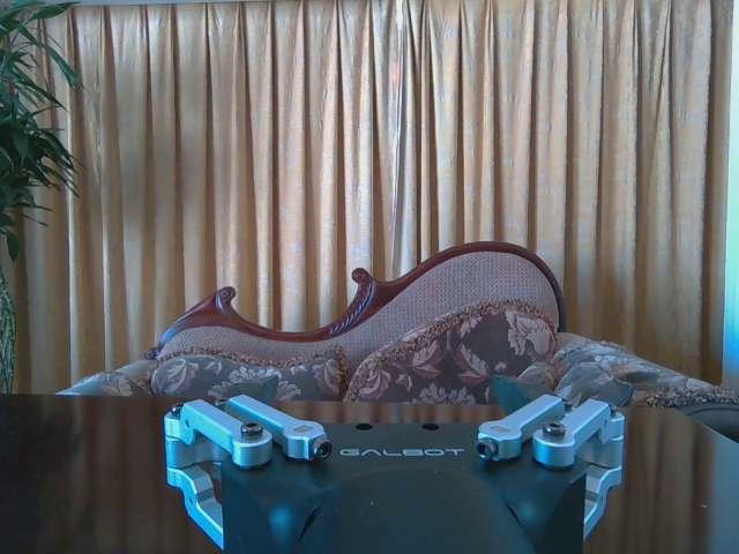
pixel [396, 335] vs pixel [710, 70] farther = pixel [710, 70]
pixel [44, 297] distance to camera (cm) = 247
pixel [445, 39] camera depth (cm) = 233
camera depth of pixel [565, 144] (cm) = 232
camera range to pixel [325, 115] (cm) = 236
